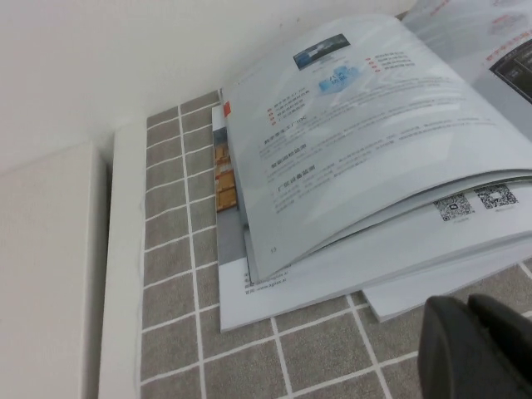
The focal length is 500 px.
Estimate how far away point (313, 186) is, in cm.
34.5
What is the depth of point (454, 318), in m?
0.096
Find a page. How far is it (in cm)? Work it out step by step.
Pixel: (352, 120)
Endpoints: (239, 174), (464, 82)
Apparent size = √((464 - 239)² + (174 - 82)²) = 243 px
Real size ≈ 18.7 cm
Distance from the camera = focal length · real size / apparent size = 500 · 18.7 / 243 = 38.5 cm
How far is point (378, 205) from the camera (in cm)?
30.9
